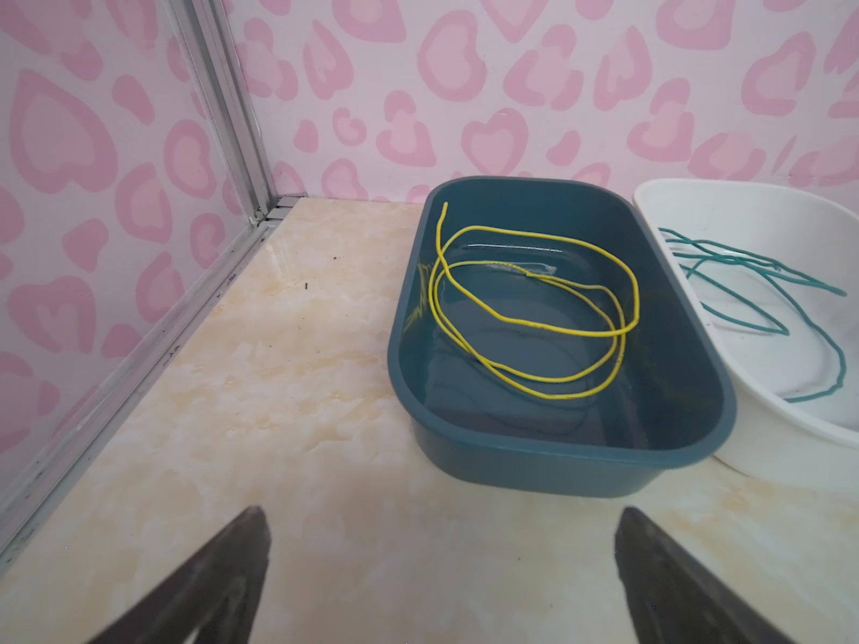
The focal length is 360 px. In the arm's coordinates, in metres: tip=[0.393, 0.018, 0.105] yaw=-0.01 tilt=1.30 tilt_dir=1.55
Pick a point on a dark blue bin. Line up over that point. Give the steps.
Dark blue bin: pixel (471, 434)
Spot straight below the gripper: (432, 621)
Offset right in the picture: about 0.016 m
Offset up in the picture: about 0.046 m
Picture right, in the arm's axes = (cos(yaw), sin(yaw)) = (cos(-0.01), sin(-0.01)) = (1.000, -0.010)
Picture up, in the arm's axes = (-sin(yaw), cos(yaw)) = (0.010, 1.000)
Move = offset right * picture right + offset up * picture up = 0.016 * (1.000, -0.010) + 0.046 * (0.010, 1.000) = (0.016, 0.046) m
Target = tip + move = (0.393, 0.018) + (0.016, 0.046) = (0.409, 0.064) m
Distance to move = sqrt(0.016^2 + 0.046^2) = 0.049 m
Lined up before the move (within 0.02 m)? 0.049 >= 0.02, so no
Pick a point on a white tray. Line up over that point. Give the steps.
White tray: pixel (850, 450)
Spot straight below the gripper: (432, 621)
Offset right in the picture: about 0.180 m
Offset up in the picture: about 0.042 m
Picture right, in the arm's axes = (cos(yaw), sin(yaw)) = (cos(-0.01), sin(-0.01)) = (1.000, -0.010)
Picture up, in the arm's axes = (-sin(yaw), cos(yaw)) = (0.010, 1.000)
Move = offset right * picture right + offset up * picture up = 0.180 * (1.000, -0.010) + 0.042 * (0.010, 1.000) = (0.180, 0.040) m
Target = tip + move = (0.393, 0.018) + (0.180, 0.040) = (0.573, 0.058) m
Distance to move = sqrt(0.180^2 + 0.040^2) = 0.184 m
Lined up before the move (within 0.02 m)? 0.184 >= 0.02, so no
